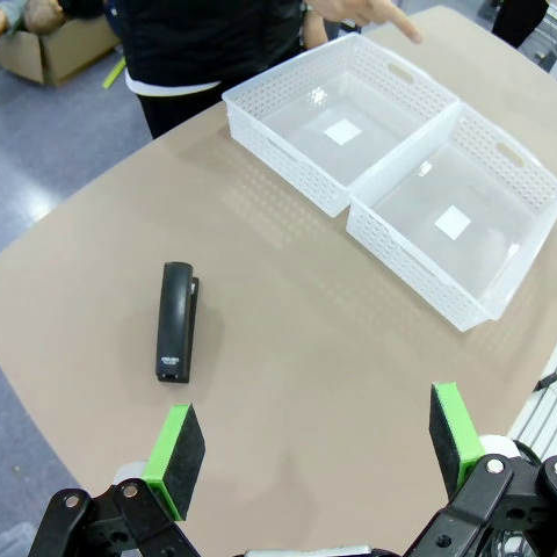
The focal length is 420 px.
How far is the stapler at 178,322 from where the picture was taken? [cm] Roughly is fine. I'd estimate 40 cm.
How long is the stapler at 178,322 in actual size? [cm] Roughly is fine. 12 cm.
